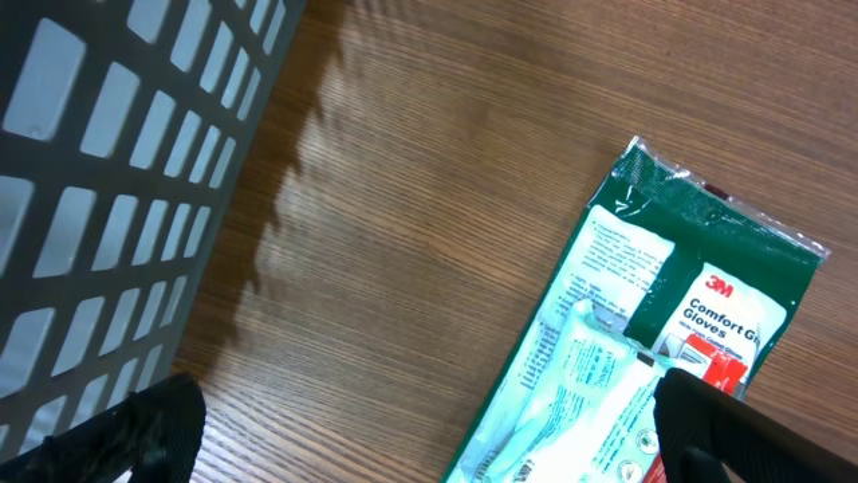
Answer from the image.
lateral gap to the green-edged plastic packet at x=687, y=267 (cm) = 15 to the right
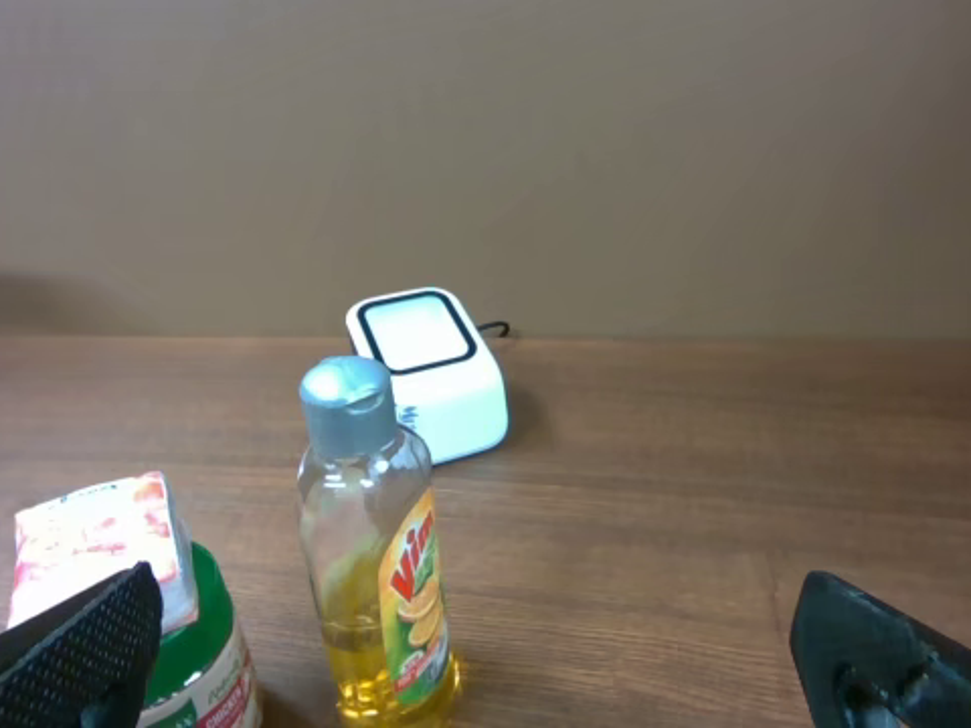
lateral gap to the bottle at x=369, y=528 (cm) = 4 to the left
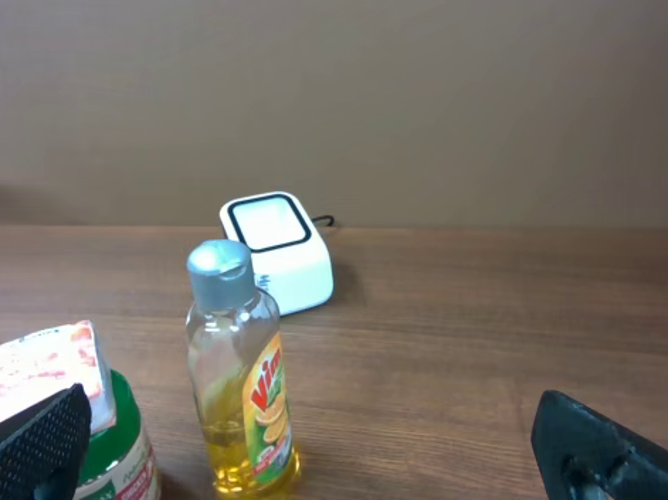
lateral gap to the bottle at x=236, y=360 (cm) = 4 to the left
